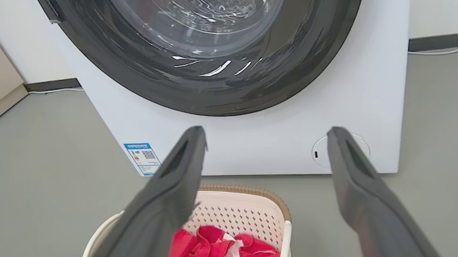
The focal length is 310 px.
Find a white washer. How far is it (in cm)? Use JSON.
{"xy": [263, 60], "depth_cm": 48.4}
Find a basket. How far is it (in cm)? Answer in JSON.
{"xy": [241, 209], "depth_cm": 54.3}
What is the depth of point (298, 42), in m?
0.453
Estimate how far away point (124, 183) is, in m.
0.819
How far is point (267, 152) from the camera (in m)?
0.648
